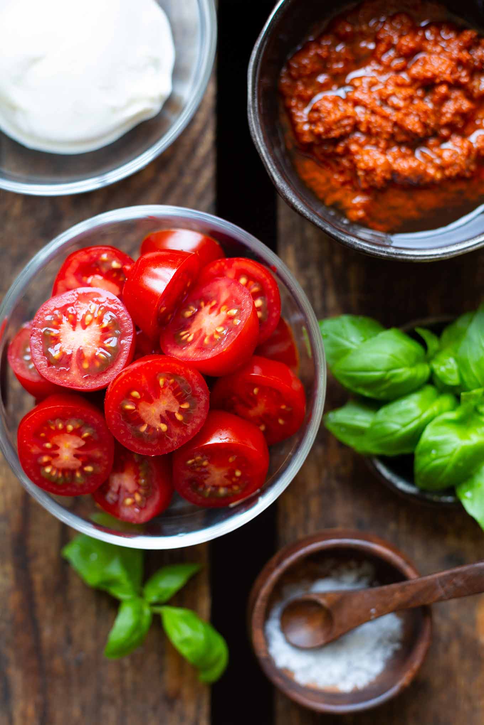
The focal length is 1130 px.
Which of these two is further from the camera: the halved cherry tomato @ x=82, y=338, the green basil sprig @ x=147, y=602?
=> green basil sprig
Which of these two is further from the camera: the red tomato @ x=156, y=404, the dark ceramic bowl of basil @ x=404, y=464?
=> dark ceramic bowl of basil
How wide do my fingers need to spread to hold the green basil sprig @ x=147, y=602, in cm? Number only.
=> 4
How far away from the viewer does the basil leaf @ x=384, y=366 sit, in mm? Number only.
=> 392
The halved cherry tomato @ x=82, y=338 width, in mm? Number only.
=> 34
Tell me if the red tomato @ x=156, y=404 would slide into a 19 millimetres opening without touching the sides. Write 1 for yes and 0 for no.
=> 0
